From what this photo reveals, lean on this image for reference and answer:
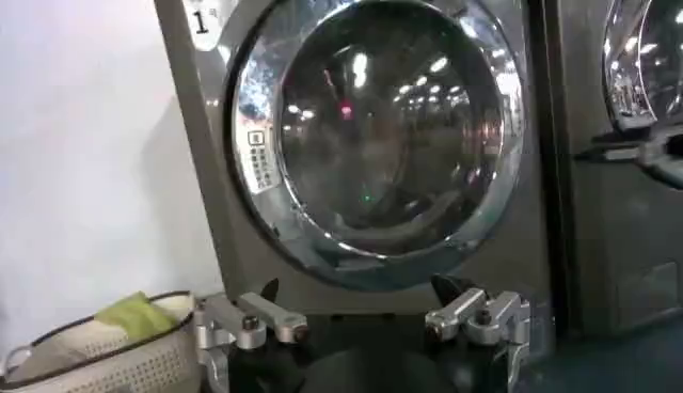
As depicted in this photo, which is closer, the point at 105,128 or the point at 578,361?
the point at 578,361

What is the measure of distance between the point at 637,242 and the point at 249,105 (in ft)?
2.790

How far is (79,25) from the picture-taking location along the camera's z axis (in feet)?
3.659

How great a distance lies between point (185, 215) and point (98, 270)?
33.7 centimetres

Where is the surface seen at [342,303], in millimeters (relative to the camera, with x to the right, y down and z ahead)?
(0, 188, 647)

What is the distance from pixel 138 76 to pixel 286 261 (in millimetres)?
969

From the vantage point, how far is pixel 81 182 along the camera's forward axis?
1.159 meters

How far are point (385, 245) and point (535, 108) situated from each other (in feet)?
1.412

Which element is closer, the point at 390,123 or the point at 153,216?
the point at 390,123

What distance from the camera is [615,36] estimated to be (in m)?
0.698

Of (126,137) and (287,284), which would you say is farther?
(126,137)

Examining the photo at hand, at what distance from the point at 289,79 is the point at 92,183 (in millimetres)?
974

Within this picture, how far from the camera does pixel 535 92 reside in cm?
72.5

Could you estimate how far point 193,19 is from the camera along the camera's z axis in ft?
1.705

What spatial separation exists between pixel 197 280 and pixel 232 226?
803 millimetres

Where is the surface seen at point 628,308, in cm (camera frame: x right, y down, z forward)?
(63.9, 23.9, 78.1)

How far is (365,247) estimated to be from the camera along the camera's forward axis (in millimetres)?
642

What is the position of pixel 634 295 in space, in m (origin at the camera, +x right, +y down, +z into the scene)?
(0.651, 0.210, 0.779)

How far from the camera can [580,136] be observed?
28.37 inches

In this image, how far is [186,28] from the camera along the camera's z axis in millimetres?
521

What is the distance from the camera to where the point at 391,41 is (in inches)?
23.97
